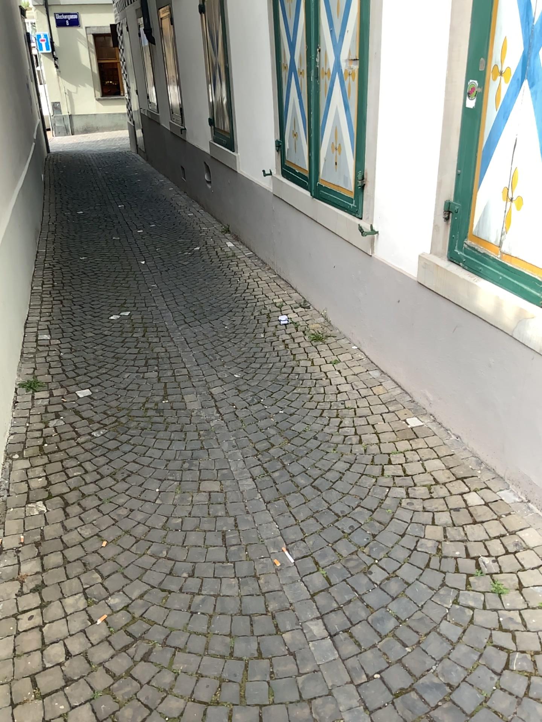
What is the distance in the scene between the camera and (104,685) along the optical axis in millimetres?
1777

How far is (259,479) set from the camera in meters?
2.73

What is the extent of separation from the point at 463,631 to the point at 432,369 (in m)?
1.38

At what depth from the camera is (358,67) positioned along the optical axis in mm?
3166

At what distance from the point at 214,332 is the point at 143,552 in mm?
2178

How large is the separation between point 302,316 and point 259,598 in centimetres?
255

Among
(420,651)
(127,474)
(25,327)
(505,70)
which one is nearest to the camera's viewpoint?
(420,651)

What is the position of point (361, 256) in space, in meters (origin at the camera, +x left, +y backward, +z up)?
(-0.55, -3.58, 0.58)

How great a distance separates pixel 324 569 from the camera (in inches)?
87.1

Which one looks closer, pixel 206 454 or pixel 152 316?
pixel 206 454

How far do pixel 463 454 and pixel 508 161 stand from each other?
129 centimetres

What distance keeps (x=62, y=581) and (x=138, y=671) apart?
1.61 feet

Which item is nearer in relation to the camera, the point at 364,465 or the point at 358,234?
the point at 364,465

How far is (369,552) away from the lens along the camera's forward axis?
2.27m

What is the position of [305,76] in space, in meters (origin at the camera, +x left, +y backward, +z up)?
(-0.23, -3.93, 1.82)

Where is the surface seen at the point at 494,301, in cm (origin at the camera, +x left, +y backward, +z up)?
(-91, -243, 21)

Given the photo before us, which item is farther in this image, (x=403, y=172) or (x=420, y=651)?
(x=403, y=172)

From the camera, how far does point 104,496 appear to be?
8.48 ft

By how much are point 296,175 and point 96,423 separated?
237 cm

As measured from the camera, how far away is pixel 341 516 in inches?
97.0

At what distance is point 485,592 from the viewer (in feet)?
6.73

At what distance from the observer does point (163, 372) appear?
373 centimetres

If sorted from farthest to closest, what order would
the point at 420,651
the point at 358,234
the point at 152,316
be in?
1. the point at 152,316
2. the point at 358,234
3. the point at 420,651
